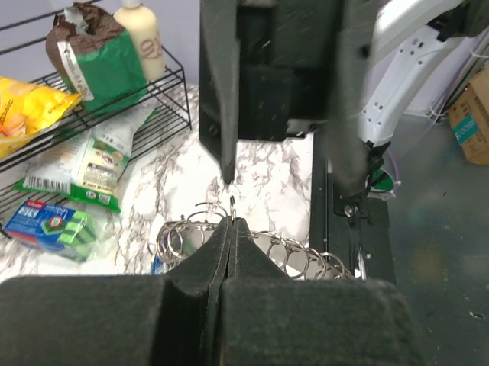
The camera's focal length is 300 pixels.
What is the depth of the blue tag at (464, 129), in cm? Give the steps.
Real size: about 5.4 cm
Opposite edges: (456, 137), (474, 122)
Size in pixels = sqrt((474 - 456)^2 + (137 - 122)^2) = 23 px
Distance from the camera = focal length * real size / size in pixels = 300 * 5.4 / 23 = 70.4 cm
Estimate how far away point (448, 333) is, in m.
0.493
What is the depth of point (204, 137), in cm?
19.7
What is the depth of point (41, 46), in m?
0.742
